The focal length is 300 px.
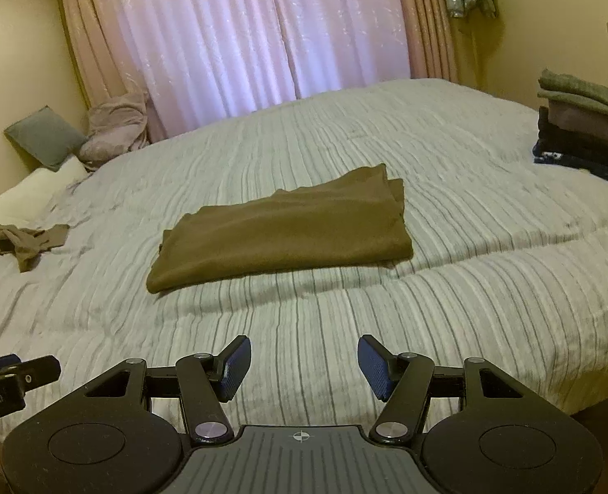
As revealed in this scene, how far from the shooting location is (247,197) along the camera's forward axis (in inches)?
22.49

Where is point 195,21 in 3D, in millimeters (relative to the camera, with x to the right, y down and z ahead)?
(-541, -1164, 1160)

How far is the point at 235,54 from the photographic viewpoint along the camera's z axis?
4.221 feet

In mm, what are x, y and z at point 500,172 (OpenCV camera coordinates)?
(362, -138, 460)

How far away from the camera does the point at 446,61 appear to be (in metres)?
1.255

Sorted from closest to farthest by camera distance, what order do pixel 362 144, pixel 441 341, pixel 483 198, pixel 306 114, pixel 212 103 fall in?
pixel 441 341
pixel 483 198
pixel 362 144
pixel 306 114
pixel 212 103

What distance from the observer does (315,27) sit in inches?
47.71

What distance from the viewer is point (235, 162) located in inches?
29.87

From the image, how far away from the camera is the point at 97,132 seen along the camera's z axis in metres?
1.424

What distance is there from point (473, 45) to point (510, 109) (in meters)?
0.866

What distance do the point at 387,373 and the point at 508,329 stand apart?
0.725ft

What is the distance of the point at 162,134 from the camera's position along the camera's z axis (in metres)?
1.507

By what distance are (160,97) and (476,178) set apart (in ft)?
5.204

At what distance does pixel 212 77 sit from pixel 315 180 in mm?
1193

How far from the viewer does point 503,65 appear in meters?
1.131

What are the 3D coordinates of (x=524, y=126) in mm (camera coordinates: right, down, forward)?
(602, -330, 615)

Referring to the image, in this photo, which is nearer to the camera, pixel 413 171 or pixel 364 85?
pixel 413 171

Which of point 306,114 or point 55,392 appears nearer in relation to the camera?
point 55,392

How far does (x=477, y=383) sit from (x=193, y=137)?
1.311 m

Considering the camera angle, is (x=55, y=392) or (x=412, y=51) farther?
(x=412, y=51)

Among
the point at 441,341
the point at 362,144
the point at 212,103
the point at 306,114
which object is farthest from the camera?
the point at 212,103

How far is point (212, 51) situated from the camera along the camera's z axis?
126.6 cm

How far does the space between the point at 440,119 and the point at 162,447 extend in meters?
0.892
